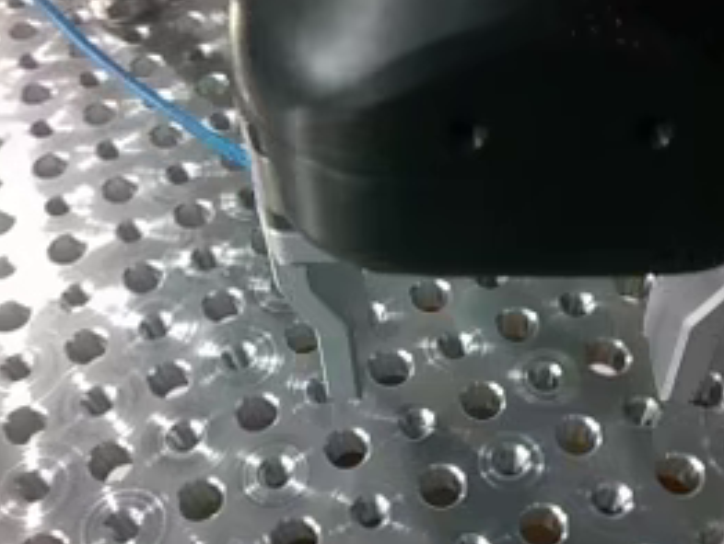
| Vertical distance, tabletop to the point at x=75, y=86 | 0 cm |
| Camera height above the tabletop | 15 cm |
